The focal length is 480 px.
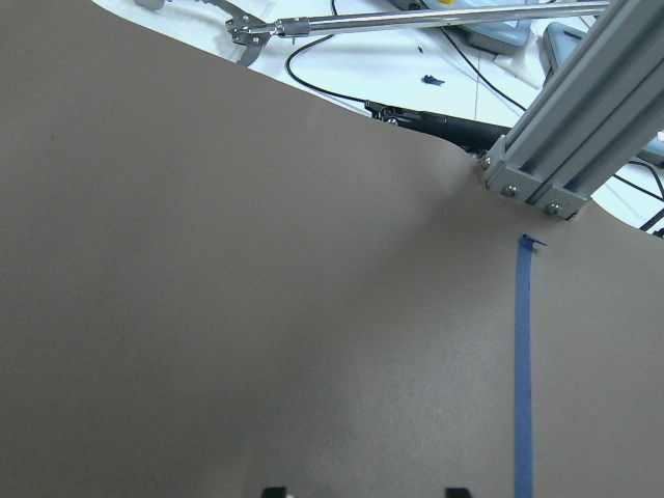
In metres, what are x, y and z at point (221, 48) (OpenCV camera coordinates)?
(-0.117, -0.215, 0.508)

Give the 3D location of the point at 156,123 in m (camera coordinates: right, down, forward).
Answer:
(-0.103, -0.075, 0.282)

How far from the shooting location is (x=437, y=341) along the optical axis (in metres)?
0.25

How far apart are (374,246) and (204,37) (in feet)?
1.18

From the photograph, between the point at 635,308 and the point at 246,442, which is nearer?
the point at 246,442

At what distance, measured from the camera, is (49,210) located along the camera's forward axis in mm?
232

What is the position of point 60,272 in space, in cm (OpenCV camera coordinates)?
(-12.2, 0.9, 21.7)

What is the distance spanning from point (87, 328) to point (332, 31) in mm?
442

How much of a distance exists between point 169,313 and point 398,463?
123mm

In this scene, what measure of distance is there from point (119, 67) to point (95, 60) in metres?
0.01

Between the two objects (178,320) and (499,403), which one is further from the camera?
(499,403)

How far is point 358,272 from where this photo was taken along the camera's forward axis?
26.4 centimetres

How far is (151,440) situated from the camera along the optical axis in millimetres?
191

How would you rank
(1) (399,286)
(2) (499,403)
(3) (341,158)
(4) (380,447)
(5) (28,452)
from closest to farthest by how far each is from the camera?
1. (5) (28,452)
2. (4) (380,447)
3. (2) (499,403)
4. (1) (399,286)
5. (3) (341,158)

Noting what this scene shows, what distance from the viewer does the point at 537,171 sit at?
311 millimetres

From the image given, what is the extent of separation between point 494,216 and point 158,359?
224 mm

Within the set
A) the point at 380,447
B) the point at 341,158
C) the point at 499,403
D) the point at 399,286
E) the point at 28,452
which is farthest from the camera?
the point at 341,158

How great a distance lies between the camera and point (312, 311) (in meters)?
0.24

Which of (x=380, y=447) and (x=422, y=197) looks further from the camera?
(x=422, y=197)

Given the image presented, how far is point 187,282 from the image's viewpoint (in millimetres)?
232

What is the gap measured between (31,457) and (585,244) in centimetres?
33.3

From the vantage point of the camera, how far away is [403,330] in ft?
0.82

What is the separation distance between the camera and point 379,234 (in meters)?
0.28
